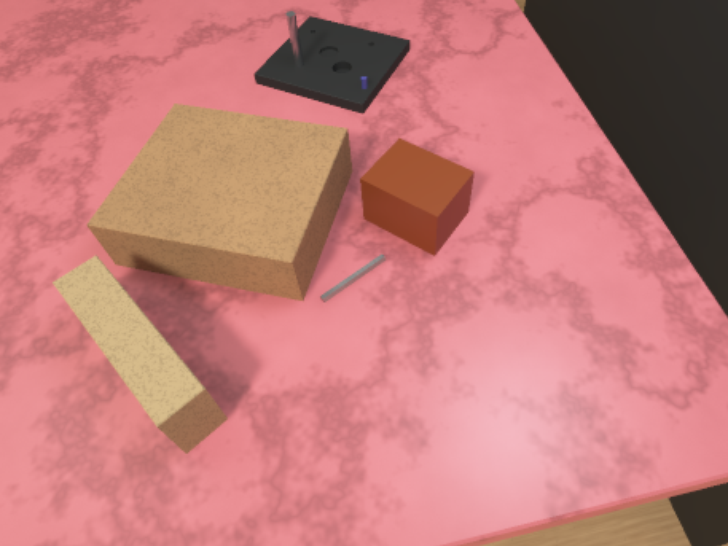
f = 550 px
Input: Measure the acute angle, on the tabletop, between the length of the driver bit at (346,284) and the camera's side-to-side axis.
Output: 38 deg
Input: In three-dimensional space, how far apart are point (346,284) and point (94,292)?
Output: 17cm
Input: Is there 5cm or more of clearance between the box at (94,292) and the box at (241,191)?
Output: no
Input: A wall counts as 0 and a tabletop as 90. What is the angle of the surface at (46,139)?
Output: 90 deg
